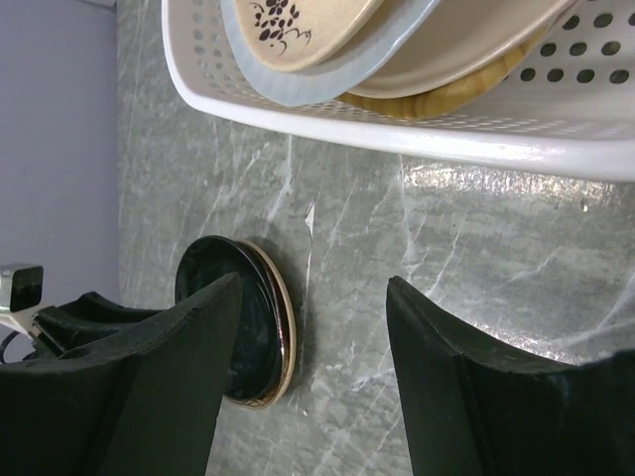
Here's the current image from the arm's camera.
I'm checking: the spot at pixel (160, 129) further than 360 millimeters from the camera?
yep
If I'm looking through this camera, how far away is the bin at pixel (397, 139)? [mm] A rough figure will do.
135
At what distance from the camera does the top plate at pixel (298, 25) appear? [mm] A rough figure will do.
167
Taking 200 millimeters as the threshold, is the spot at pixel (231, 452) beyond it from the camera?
yep
